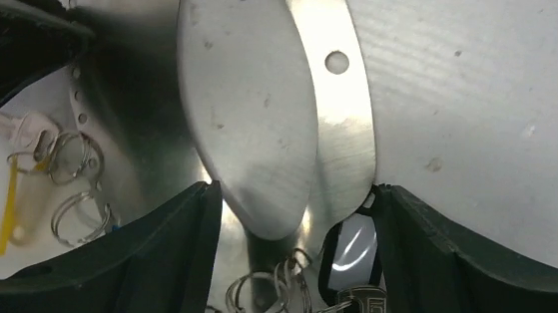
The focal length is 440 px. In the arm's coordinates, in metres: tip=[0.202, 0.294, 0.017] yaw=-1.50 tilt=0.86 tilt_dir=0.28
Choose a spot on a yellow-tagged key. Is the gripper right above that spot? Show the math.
Yellow-tagged key: at (10, 210)
Where the gripper would land: (305, 187)
Error right in the picture ≈ -0.134 m
Error up in the picture ≈ -0.016 m
Picture right, in the arm's axes = (cos(yaw), sin(yaw)) = (cos(-1.50), sin(-1.50)) = (0.071, -0.997)
Picture up, in the arm's axes = (-sin(yaw), cos(yaw)) = (0.997, 0.071)
Move = error right * picture right + error up * picture up = -0.134 * (0.071, -0.997) + (-0.016) * (0.997, 0.071) = (-0.025, 0.132) m
New position = tip + move = (0.202, 0.294) + (-0.025, 0.132) = (0.177, 0.426) m
Length of the move = sqrt((-0.025)^2 + 0.132^2) = 0.134 m
Lined up (within 0.02 m)? 0.134 >= 0.02, so no
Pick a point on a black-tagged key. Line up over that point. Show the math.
Black-tagged key: at (350, 251)
Where the gripper would land: (305, 187)
Error right in the picture ≈ 0.016 m
Error up in the picture ≈ -0.023 m
Picture right, in the arm's axes = (cos(yaw), sin(yaw)) = (cos(-1.50), sin(-1.50)) = (0.071, -0.997)
Picture up, in the arm's axes = (-sin(yaw), cos(yaw)) = (0.997, 0.071)
Move = error right * picture right + error up * picture up = 0.016 * (0.071, -0.997) + (-0.023) * (0.997, 0.071) = (-0.022, -0.018) m
New position = tip + move = (0.202, 0.294) + (-0.022, -0.018) = (0.180, 0.276) m
Length of the move = sqrt((-0.022)^2 + (-0.018)^2) = 0.028 m
Lined up before the move (within 0.02 m)? 0.028 >= 0.02, so no
